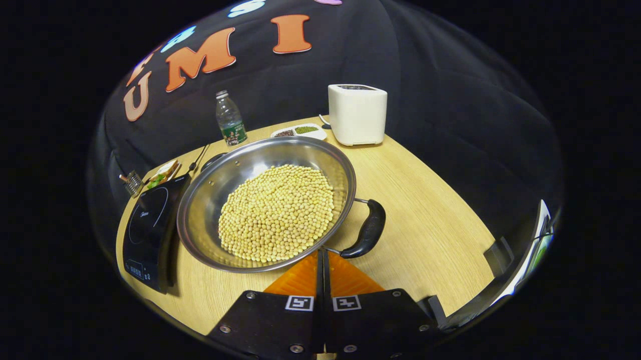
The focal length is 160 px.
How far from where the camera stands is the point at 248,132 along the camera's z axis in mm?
557

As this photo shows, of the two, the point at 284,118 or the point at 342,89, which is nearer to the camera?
the point at 342,89

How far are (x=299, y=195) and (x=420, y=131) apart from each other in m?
0.728

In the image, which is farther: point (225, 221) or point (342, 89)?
point (342, 89)

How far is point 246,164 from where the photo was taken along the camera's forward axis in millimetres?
268

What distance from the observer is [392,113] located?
0.712 m

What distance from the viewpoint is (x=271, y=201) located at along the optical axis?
22.6cm

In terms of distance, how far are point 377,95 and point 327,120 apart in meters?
0.288

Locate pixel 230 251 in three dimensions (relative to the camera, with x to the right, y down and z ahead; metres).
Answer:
(-0.117, 0.098, 0.164)

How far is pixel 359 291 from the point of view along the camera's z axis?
73 mm

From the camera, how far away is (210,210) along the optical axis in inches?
8.22

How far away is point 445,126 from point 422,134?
14.6 centimetres

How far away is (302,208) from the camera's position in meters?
0.213

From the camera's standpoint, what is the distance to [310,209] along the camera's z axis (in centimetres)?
21.0

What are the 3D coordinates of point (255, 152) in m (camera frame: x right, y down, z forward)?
(-0.120, -0.065, 0.270)

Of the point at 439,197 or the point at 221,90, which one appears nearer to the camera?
the point at 439,197

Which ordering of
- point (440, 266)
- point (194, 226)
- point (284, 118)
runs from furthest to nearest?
point (284, 118)
point (194, 226)
point (440, 266)

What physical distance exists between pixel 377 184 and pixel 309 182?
4.48 inches

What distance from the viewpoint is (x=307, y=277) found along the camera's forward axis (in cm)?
9.4

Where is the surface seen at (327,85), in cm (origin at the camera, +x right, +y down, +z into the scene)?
(2.8, -48.5, 57.0)

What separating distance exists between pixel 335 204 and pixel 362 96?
249 mm

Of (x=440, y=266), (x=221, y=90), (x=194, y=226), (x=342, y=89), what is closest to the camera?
(x=440, y=266)

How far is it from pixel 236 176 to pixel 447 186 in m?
0.394
